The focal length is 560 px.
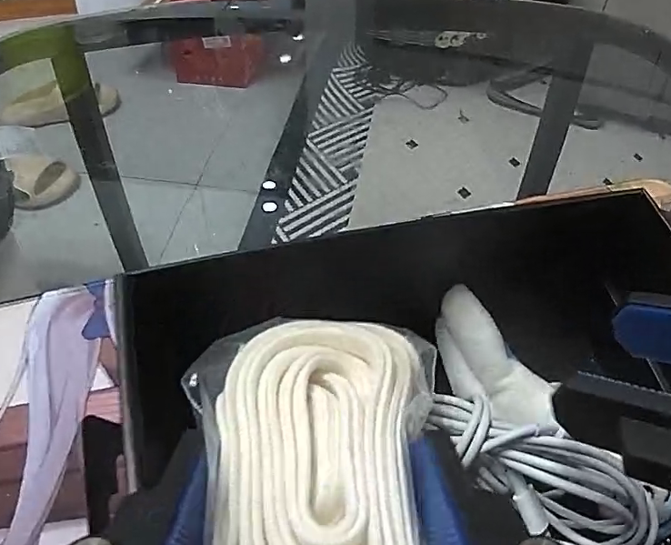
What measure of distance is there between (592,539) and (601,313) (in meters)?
0.093

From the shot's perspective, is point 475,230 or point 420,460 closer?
point 420,460

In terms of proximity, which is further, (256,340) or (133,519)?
(256,340)

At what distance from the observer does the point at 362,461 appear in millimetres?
110

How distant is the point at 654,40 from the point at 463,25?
20.3 cm

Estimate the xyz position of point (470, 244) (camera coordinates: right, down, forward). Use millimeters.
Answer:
(42, -9, 172)

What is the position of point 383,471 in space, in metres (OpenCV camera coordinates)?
(0.010, 0.040, 0.108)

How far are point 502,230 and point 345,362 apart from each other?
7.6 centimetres

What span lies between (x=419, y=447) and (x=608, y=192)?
0.117 m

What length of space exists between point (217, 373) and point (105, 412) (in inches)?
3.76

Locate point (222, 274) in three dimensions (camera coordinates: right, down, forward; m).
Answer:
(-0.031, 0.000, 0.153)

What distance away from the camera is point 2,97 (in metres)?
0.409

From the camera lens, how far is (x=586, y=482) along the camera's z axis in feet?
0.477

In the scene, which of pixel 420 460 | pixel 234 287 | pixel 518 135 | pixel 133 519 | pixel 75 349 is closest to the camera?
pixel 133 519

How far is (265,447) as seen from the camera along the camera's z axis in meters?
0.111

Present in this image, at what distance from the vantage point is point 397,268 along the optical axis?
17.1cm

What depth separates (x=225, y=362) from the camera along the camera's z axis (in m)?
0.130

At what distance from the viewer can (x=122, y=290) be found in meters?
0.141

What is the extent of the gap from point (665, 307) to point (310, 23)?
402 millimetres

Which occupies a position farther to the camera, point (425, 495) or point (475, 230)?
point (475, 230)

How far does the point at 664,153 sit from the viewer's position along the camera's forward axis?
371 millimetres

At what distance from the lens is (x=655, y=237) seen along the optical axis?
0.560 ft

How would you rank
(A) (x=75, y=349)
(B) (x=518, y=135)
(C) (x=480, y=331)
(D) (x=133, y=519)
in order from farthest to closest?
(B) (x=518, y=135)
(A) (x=75, y=349)
(C) (x=480, y=331)
(D) (x=133, y=519)
